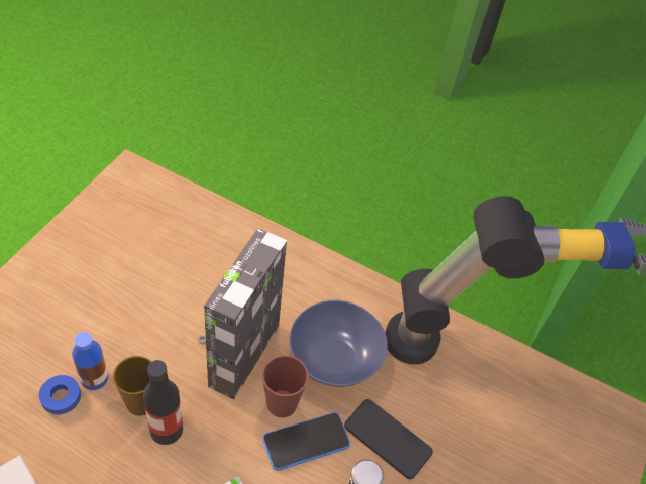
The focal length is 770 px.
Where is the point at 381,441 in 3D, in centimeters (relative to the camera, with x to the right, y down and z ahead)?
(10.8, 37.0, 142.1)

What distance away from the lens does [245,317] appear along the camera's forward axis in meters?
1.29

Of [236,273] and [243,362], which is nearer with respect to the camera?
[236,273]

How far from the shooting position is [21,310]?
5.017ft

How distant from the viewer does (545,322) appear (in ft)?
7.02

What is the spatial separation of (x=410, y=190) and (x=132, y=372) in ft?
4.97

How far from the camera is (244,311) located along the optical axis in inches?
49.78

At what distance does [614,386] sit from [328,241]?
3.210ft

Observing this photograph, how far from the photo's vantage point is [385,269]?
246.9 centimetres

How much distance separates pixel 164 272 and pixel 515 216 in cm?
74.9

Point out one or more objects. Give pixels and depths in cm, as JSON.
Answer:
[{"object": "box", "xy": [244, 313], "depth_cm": 127.0}, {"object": "bowl", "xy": [338, 343], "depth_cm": 154.7}, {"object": "phone", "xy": [389, 439], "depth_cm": 142.5}, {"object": "cup", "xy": [132, 381], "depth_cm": 141.3}]

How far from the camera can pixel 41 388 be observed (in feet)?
4.62

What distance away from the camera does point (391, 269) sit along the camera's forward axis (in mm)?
2471

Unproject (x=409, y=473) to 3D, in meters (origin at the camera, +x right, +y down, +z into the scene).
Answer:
(0.156, 0.419, 1.388)

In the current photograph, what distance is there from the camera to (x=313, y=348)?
5.027 feet

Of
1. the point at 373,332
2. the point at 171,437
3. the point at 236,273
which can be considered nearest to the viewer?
the point at 236,273

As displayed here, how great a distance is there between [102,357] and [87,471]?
199 millimetres

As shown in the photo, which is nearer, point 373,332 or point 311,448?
point 311,448
